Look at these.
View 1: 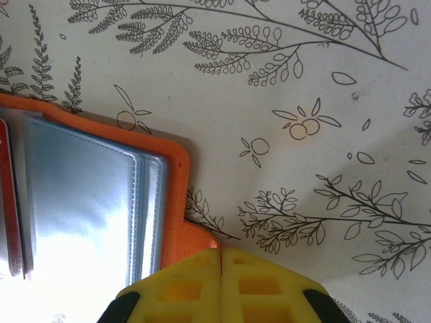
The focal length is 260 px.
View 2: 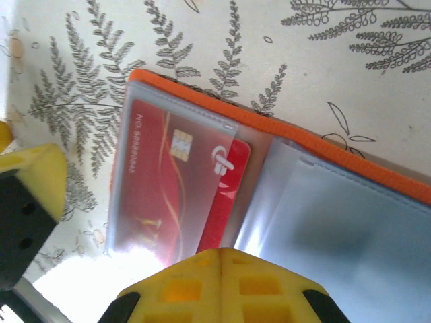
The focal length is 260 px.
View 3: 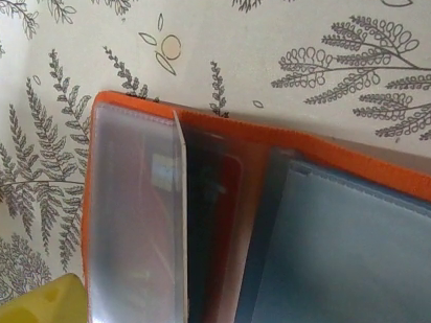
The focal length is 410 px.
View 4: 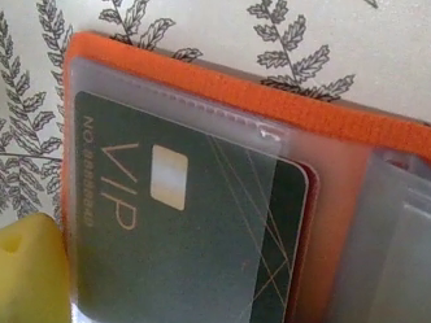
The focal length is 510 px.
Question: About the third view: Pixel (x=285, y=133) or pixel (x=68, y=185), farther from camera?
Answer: Pixel (x=68, y=185)

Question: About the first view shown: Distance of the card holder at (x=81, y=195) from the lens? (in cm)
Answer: ~10.1 cm

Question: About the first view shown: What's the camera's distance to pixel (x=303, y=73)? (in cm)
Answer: ~7.5 cm

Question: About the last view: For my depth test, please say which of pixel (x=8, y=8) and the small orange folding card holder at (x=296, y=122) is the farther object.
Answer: Pixel (x=8, y=8)

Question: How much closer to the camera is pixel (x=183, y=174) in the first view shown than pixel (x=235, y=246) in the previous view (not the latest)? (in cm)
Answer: 2.8 cm

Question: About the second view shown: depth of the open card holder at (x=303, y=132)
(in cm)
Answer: ~8.8 cm

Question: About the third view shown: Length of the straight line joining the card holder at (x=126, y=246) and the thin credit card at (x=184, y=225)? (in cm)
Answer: ~3.2 cm

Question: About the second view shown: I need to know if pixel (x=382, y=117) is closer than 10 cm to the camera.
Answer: Yes

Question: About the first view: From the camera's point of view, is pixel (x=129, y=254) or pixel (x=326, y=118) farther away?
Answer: Pixel (x=129, y=254)

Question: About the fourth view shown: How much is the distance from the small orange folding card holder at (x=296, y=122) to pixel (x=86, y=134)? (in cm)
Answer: ~5.0 cm

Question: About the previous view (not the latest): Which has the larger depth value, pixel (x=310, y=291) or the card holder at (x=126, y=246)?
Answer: The card holder at (x=126, y=246)

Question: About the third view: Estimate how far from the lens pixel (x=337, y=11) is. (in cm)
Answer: ~10.2 cm

